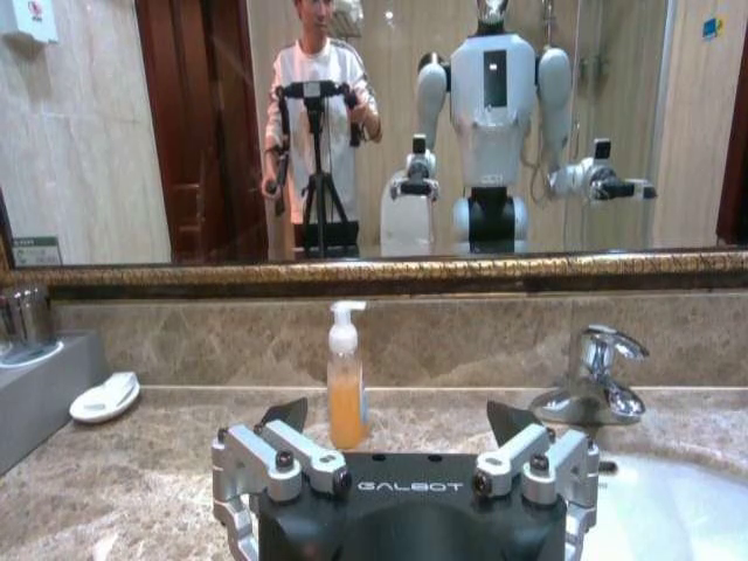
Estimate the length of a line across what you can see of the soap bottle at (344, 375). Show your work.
True size ≈ 4.7 cm
Edge pixels: (327, 376), (361, 375)
Size in pixels = √((361 - 327)² + (376 - 375)²) = 34 px
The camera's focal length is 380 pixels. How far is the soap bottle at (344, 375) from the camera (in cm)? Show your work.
Distance = focal length · true size / size in pixels = 380 · 4.7 / 34 = 52.5 cm
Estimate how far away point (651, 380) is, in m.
0.586
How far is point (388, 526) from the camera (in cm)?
10.8
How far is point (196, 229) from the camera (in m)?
1.873
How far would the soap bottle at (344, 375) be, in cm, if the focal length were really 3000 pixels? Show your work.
Distance = focal length · true size / size in pixels = 3000 · 4.7 / 34 = 414.7 cm
